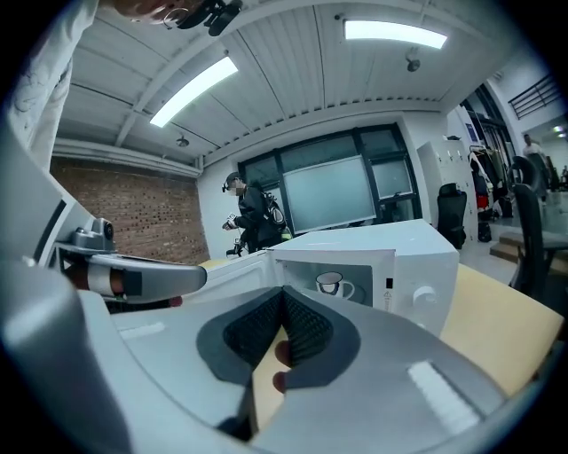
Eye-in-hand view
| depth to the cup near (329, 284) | 0.33 m |
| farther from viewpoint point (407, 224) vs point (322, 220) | point (322, 220) |
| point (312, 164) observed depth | 2.43 m |
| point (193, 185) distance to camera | 2.70 m |
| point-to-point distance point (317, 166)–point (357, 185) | 0.81 m |
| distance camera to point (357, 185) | 2.18 m |
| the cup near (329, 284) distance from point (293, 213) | 2.27 m |
